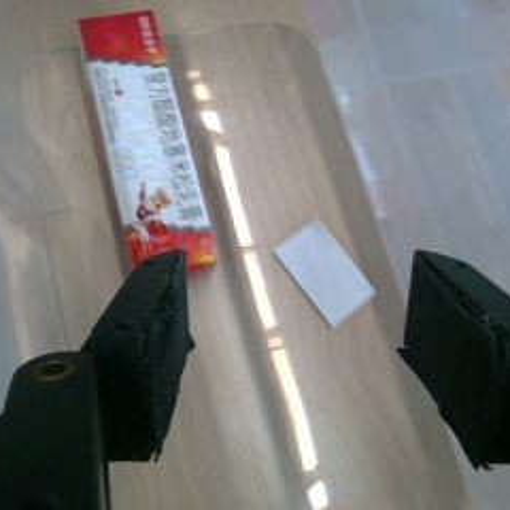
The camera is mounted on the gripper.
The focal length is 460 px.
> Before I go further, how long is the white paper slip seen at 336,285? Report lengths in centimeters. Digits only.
5.0
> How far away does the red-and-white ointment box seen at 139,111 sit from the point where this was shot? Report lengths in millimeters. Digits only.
225
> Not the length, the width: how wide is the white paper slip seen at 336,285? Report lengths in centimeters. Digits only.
3.0
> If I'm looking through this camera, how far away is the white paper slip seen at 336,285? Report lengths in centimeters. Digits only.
24.9
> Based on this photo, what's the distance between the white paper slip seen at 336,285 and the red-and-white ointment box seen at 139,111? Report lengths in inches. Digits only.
5.3
